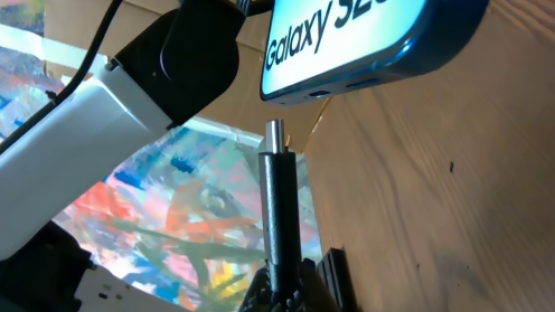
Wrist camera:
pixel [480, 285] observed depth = 33.5 cm.
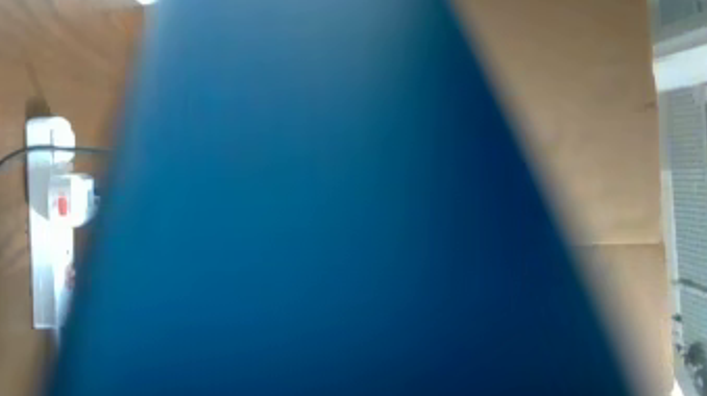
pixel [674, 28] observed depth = 295.8 cm.
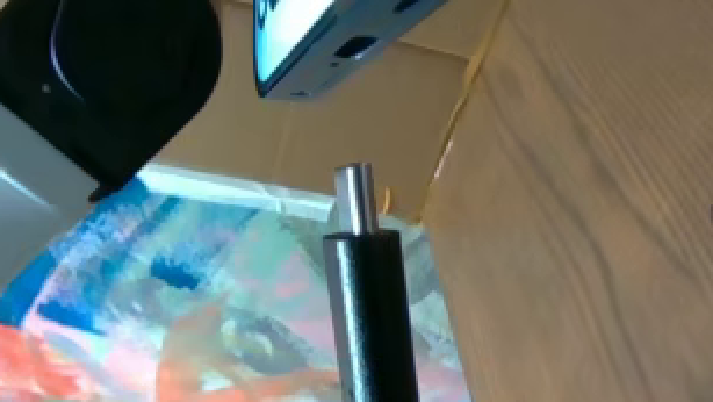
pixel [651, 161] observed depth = 47.2 cm.
